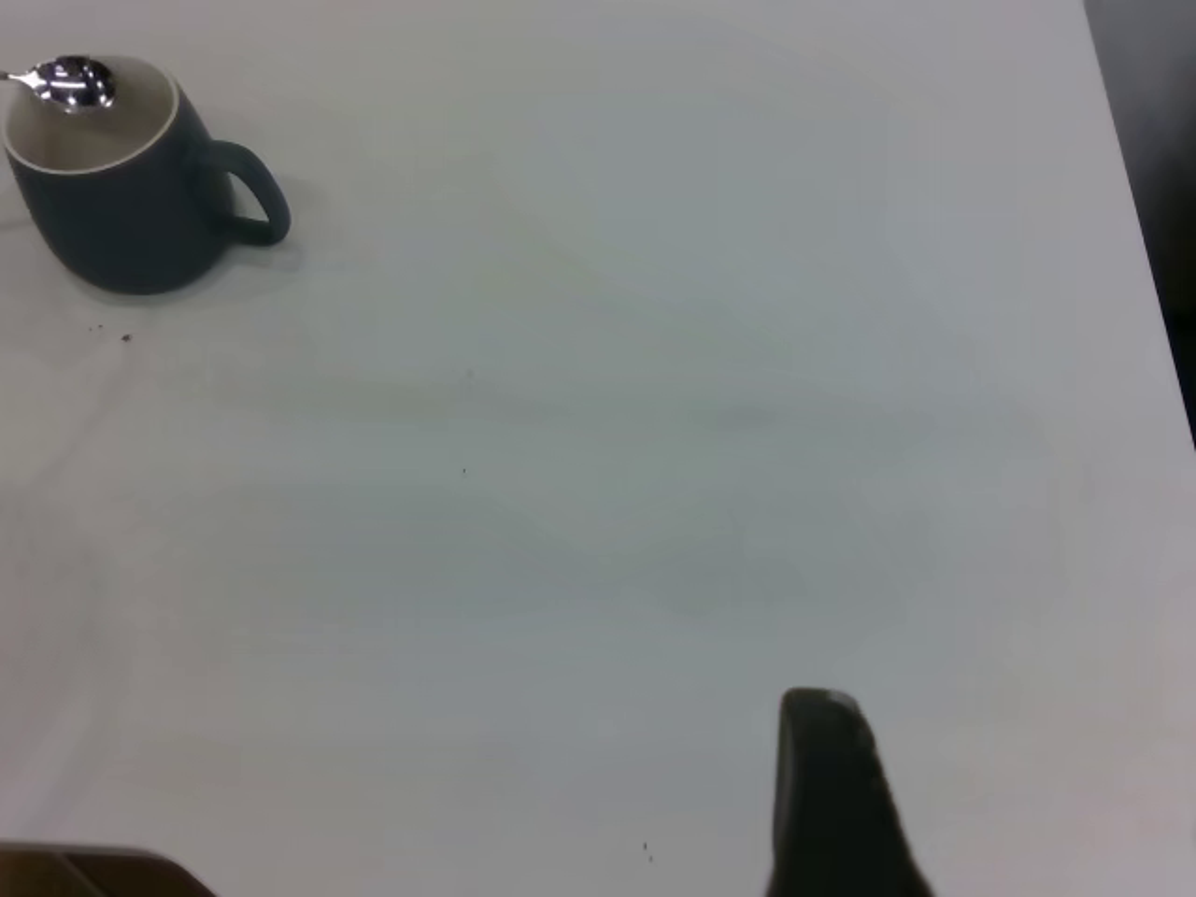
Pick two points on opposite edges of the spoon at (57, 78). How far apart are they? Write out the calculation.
Physical span ≈ 2.3 cm
Edge pixels: (57, 58), (57, 107)
Span in pixels = 107 - 58 = 49 px
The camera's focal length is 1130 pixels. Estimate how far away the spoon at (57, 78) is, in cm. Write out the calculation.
Distance from the camera = focal length * physical span / span in pixels = 1130 * 2.3 / 49 = 53.0 cm
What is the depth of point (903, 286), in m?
0.584
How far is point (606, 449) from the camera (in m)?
0.539
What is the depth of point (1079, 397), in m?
0.549
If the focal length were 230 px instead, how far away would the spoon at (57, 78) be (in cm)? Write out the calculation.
Distance from the camera = focal length * physical span / span in pixels = 230 * 2.3 / 49 = 10.8 cm
